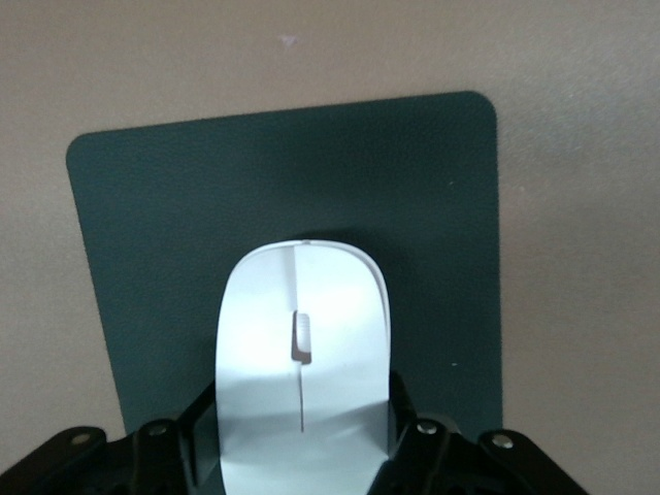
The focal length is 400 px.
Checking: how far is pixel (556, 198) from my camera right now in meters? Answer in a sentence.
=> Pixel (556, 198) has a depth from the camera of 0.153 m.
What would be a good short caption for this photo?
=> Gripper at a white mouse on a dark green pad
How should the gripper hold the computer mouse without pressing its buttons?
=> Gently, by its sides.
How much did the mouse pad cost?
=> Can't tell from the photo.
